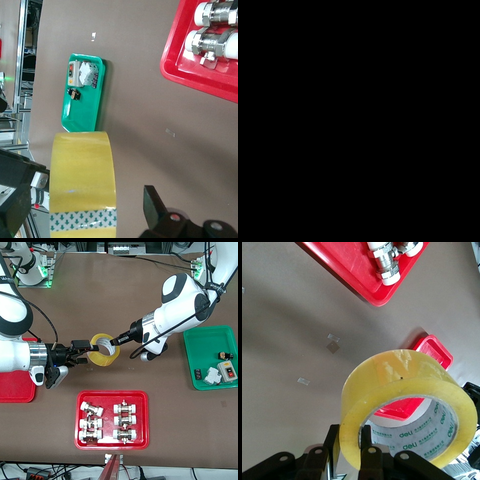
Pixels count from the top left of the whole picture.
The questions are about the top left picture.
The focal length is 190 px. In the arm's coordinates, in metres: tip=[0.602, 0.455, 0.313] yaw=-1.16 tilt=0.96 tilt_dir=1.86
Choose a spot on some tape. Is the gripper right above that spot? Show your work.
Tape: pixel (83, 179)
Going straight down, the gripper lands at: (89, 189)
Gap right in the picture: about 0.001 m
Gap up in the picture: about 0.010 m
Picture right, in the arm's axes = (cos(yaw), sin(yaw)) = (cos(-1.16), sin(-1.16)) = (0.399, -0.917)
Picture up, in the arm's axes = (-sin(yaw), cos(yaw)) = (0.917, 0.399)
Move = gap right * picture right + gap up * picture up = 0.001 * (0.399, -0.917) + 0.010 * (0.917, 0.399) = (0.010, 0.003) m
New position = tip + move = (0.602, 0.455) + (0.010, 0.003) = (0.612, 0.458) m
Length of the move = sqrt(0.010^2 + 0.003^2) = 0.010 m
Lined up (within 0.02 m)? 0.010 < 0.02, so yes
